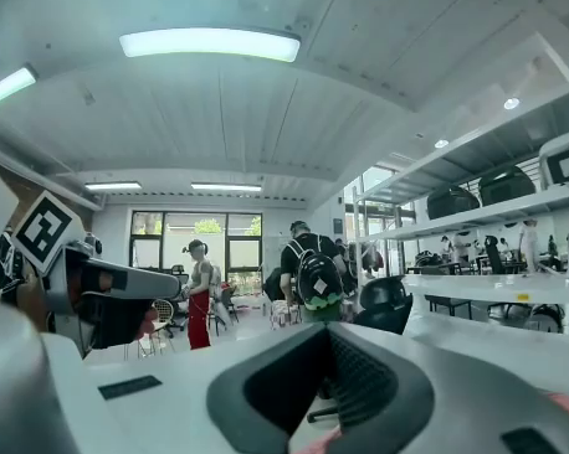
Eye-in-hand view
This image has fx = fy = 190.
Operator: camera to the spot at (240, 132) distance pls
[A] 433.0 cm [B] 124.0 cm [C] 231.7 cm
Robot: C
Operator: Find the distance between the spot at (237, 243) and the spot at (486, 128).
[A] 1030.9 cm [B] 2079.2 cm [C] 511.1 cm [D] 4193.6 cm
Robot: C
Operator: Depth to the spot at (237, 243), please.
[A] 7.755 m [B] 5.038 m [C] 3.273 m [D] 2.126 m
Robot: B
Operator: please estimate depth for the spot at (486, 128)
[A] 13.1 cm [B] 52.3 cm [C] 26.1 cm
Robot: B
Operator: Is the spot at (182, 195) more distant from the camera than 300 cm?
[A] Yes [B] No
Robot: A
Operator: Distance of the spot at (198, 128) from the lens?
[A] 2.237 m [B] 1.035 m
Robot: A
